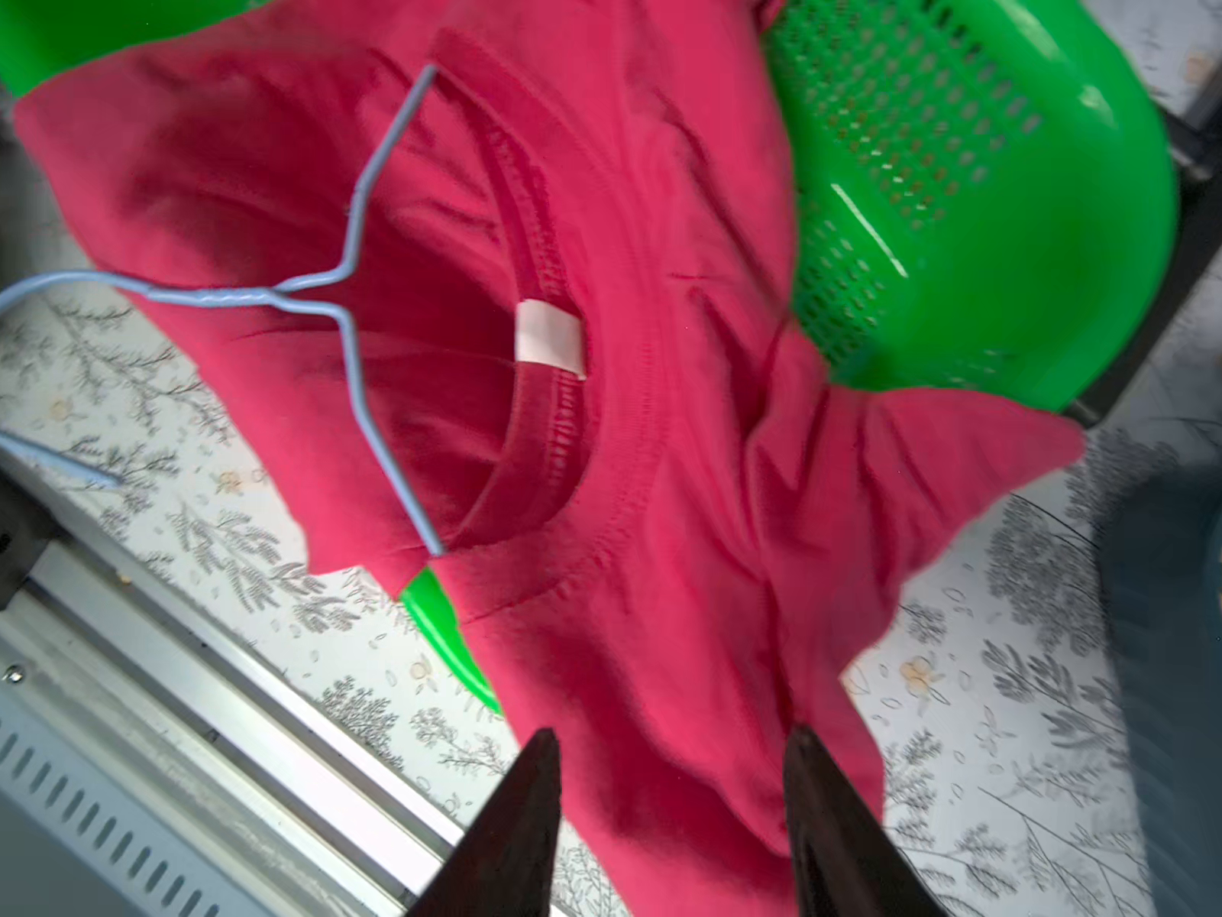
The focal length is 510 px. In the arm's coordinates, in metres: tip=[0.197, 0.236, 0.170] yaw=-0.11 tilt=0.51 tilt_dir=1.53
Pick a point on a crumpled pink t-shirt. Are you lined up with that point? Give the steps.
Crumpled pink t-shirt: pixel (641, 396)
Where the gripper would land: (676, 668)
Offset right in the picture ≈ -0.013 m
Offset up in the picture ≈ 0.075 m
Picture right, in the arm's axes = (cos(yaw), sin(yaw)) = (cos(-0.11), sin(-0.11)) = (0.994, -0.110)
Picture up, in the arm's axes = (-sin(yaw), cos(yaw)) = (0.110, 0.994)
Move = offset right × picture right + offset up × picture up = -0.013 × (0.994, -0.110) + 0.075 × (0.110, 0.994) = (-0.005, 0.076) m
New position = tip + move = (0.197, 0.236) + (-0.005, 0.076) = (0.192, 0.312) m
Distance to move = √((-0.005)² + 0.076²) = 0.076 m
Lined up (within 0.02 m)? 0.076 ≥ 0.02, so no
